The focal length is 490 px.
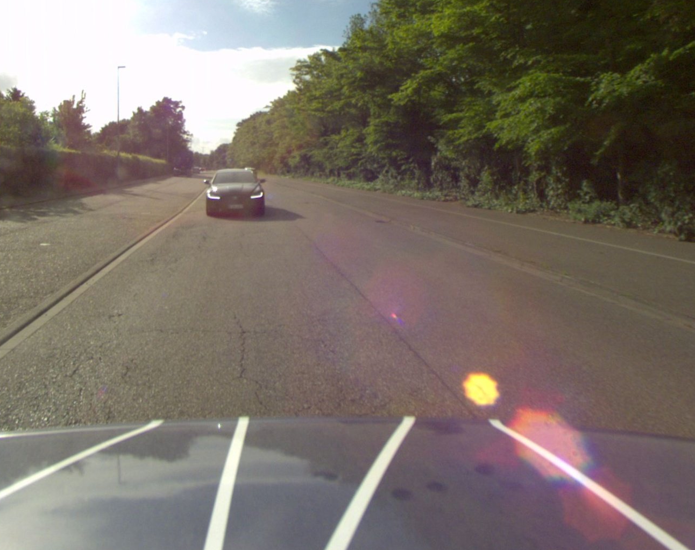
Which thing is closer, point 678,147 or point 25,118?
point 678,147

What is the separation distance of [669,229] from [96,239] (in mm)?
12235

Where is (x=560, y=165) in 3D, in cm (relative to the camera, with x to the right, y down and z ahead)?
(614, -337, 1591)

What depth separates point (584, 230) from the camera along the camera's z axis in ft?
40.2

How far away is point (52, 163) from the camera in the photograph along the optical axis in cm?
2086

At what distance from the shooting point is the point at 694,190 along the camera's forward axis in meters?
12.6

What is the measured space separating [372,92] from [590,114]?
45.3ft

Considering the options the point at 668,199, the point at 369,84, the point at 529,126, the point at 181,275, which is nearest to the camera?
the point at 181,275

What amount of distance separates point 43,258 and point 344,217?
855 cm

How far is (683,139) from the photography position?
1270 centimetres

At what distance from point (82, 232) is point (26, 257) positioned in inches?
124

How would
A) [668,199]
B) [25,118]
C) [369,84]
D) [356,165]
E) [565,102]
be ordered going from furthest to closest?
[356,165]
[369,84]
[25,118]
[565,102]
[668,199]

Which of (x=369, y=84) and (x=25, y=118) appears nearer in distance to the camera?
(x=25, y=118)

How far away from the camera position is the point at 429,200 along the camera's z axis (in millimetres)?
20477

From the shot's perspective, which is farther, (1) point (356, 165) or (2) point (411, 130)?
(1) point (356, 165)

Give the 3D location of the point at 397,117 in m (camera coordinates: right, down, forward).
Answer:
(2.81, -9.22, 28.74)

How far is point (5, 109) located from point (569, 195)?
73.1ft

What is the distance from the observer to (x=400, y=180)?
1115 inches

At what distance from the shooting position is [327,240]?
9.90 meters

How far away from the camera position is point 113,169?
3242cm

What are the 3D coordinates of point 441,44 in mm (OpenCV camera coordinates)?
(3827, -9521, 20134)

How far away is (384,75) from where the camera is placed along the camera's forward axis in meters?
24.3

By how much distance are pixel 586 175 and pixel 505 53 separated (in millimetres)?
4754
